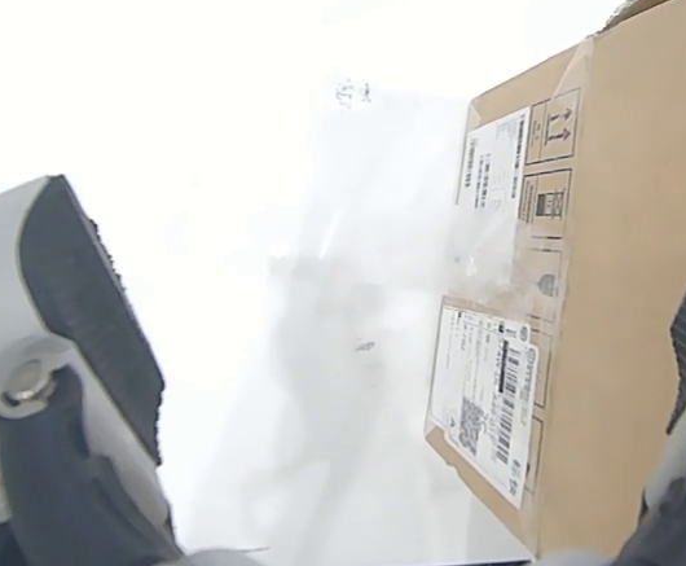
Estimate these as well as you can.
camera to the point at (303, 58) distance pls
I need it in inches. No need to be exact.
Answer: It's about 16 inches away.
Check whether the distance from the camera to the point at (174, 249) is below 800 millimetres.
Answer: yes
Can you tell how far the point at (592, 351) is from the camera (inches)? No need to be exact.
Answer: Its depth is about 9 inches.
